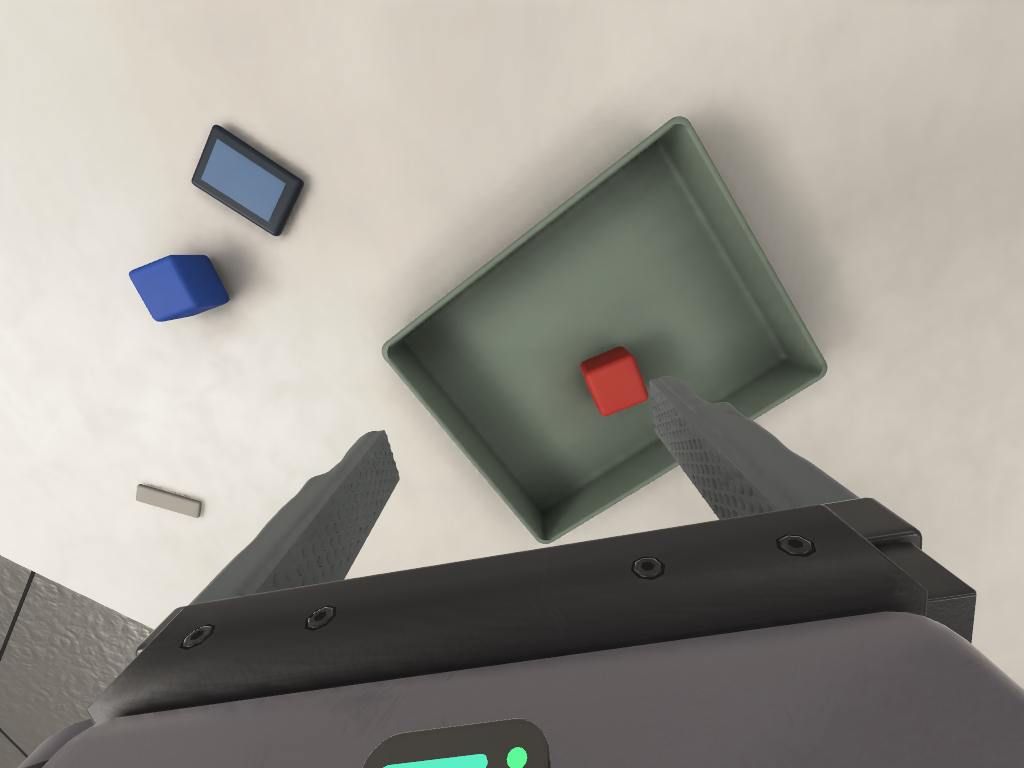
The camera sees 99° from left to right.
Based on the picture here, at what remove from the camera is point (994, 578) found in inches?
14.25

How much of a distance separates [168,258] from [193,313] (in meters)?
0.041

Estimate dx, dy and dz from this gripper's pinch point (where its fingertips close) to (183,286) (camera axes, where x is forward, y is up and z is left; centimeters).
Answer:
(9.2, 8.1, 21.0)

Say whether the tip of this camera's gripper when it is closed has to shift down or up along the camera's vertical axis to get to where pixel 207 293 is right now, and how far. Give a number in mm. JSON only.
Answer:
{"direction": "up", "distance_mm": 80}

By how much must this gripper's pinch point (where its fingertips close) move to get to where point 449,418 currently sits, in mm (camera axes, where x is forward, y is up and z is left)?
(114, -4, 46)

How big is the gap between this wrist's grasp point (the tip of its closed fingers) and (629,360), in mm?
123

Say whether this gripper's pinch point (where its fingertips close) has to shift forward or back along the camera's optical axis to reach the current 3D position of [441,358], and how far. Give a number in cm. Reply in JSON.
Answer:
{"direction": "forward", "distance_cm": 13.1}

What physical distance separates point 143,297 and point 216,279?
0.042 m

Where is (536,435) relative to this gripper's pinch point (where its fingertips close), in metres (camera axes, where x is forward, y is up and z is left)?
(0.146, -0.019, -0.015)

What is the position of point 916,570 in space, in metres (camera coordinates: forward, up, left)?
(0.067, -0.029, -0.062)

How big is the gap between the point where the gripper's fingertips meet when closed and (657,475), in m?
0.150

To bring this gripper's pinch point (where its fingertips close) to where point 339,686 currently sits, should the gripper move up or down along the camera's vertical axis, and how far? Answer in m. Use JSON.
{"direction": "down", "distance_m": 0.020}

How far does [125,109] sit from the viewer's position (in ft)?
0.918

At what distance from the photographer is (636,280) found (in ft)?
0.974

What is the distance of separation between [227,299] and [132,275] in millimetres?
51

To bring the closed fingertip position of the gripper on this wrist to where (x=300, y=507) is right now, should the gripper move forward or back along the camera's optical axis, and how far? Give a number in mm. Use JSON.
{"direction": "back", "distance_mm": 55}

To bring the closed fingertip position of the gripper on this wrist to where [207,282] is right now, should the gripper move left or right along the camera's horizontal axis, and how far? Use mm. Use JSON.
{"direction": "left", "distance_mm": 207}

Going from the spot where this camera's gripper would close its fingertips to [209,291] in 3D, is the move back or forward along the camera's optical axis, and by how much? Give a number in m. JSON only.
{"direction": "forward", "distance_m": 0.108}

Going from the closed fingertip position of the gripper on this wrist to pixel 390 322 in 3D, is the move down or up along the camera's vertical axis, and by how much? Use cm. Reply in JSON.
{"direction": "up", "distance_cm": 6.4}

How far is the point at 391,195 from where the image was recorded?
29.0 centimetres
